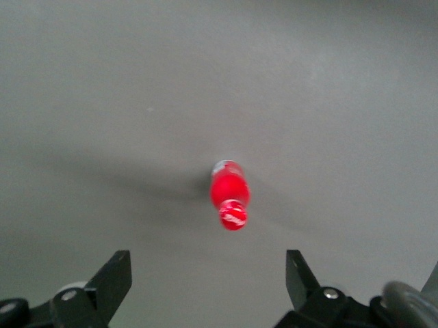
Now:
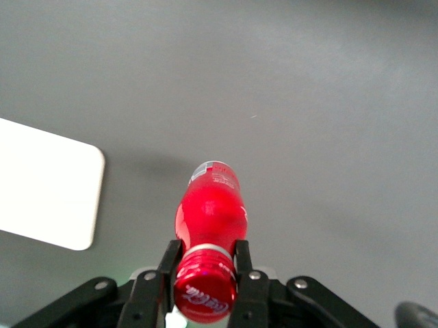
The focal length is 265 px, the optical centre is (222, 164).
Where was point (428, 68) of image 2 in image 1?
[346, 53]
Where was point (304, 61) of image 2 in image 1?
[200, 39]
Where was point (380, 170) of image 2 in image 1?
[300, 175]
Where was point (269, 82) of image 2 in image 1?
[159, 64]
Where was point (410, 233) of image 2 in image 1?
[341, 251]
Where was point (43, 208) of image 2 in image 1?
out of view
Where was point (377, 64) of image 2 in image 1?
[288, 46]
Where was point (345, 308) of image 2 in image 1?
on the gripper
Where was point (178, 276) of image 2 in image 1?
moved
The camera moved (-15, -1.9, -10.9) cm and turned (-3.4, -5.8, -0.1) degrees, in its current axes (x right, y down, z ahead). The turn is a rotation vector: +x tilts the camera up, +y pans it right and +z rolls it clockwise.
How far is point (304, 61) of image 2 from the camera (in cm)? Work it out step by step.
Same point in image 1: (200, 39)
Lens distortion: small
Corrected for the turn = (200, 39) rotated by (3.4, 5.8, 0.1) degrees = (227, 20)
Disparity in x = 227 - 304 = -77 px
Pixels from centre = 227 - 222 = 5 px
Depth = (focal length * move right - pixels from centre * move ahead) / disparity = (265 * (-15) - 5 * (-10.9)) / (-77) = (-3975 - (-54.5)) / (-77) = -3920.5 / (-77) = 50.9 cm
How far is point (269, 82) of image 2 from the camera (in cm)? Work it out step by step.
Same point in image 1: (159, 64)
Lens distortion: small
Corrected for the turn = (159, 64) rotated by (3.4, 5.8, 0.1) degrees = (186, 48)
Disparity in x = 186 - 269 = -83 px
Pixels from centre = 186 - 222 = -36 px
Depth = (focal length * move right - pixels from centre * move ahead) / disparity = (265 * (-15) - (-36) * (-10.9)) / (-83) = (-3975 - 392.4) / (-83) = -4367.4 / (-83) = 52.6 cm
